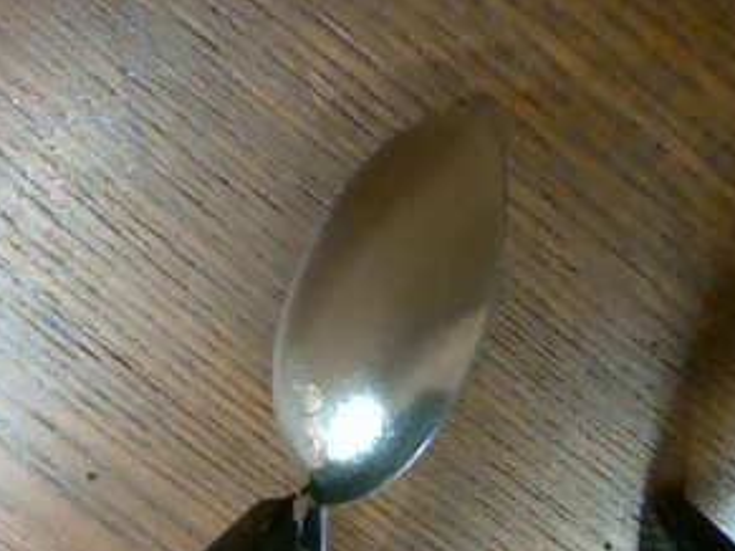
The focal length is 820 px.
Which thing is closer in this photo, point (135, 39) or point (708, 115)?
point (708, 115)

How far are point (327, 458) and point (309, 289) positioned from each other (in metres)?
0.020

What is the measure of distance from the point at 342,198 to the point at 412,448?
0.030 metres

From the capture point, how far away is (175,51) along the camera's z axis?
0.293 feet

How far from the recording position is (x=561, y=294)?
0.085 m

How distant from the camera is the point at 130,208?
0.103 metres

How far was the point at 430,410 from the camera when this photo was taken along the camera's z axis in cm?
9.2

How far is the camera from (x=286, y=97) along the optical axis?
0.284 feet

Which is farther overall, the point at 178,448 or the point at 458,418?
the point at 178,448

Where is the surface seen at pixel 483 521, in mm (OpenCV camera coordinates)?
(15, 31, 104)

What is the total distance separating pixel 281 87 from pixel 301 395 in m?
0.034

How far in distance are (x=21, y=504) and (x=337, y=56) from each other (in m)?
0.098

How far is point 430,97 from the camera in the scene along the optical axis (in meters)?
0.080

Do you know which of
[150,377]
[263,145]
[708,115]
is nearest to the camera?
[708,115]

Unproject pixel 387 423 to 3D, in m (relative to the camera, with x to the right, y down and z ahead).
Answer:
(0.003, 0.016, 0.092)

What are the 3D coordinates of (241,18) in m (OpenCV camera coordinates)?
(-0.013, -0.026, 0.085)

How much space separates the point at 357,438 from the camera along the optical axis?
0.307ft

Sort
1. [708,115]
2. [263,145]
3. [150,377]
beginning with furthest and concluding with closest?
[150,377] → [263,145] → [708,115]

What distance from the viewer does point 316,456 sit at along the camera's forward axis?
97mm

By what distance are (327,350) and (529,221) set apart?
2.6 centimetres

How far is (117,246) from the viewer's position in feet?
0.347
